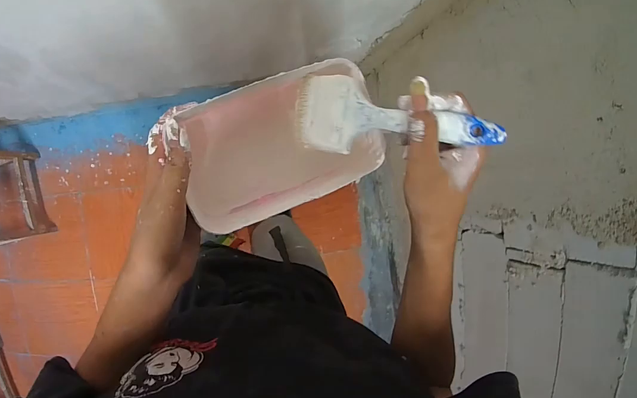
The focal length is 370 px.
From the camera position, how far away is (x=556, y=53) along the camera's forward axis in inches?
21.93

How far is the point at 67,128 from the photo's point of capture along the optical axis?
1179 millimetres

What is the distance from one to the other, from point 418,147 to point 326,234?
113.6cm

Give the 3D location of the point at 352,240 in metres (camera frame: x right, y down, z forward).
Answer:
(0.135, 0.162, 1.444)

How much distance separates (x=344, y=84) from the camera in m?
0.30

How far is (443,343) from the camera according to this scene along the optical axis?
13.97 inches

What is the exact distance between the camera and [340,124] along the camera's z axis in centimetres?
30.0

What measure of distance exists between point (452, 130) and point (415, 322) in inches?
7.55

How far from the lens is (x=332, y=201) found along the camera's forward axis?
1376 millimetres

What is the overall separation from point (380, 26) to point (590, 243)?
0.74m

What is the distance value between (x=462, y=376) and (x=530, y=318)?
43.5 cm

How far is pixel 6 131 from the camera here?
109.9 cm

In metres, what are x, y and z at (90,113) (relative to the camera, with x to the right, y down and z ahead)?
(-0.880, -0.324, 1.196)

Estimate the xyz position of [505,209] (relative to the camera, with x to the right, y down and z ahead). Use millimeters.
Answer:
(467, 35, 828)

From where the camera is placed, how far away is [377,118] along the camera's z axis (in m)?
0.29

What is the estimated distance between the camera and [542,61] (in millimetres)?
603
